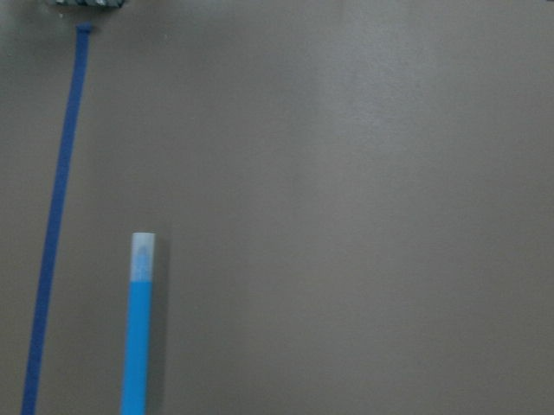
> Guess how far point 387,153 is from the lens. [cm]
The distance between the camera and point 387,153 comes out to 31.5cm.
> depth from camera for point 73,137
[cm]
Seen from the camera, point 73,137 lies at a depth of 31.5cm.
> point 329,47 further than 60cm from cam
No
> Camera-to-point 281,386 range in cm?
Looking through the camera, point 281,386 is about 28.7cm away.
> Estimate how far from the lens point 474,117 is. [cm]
Seen from the camera, point 474,117 lies at a depth of 32.0cm.
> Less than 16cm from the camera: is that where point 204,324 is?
No
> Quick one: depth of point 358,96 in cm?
Point 358,96 lies at roughly 32.2cm from the camera.
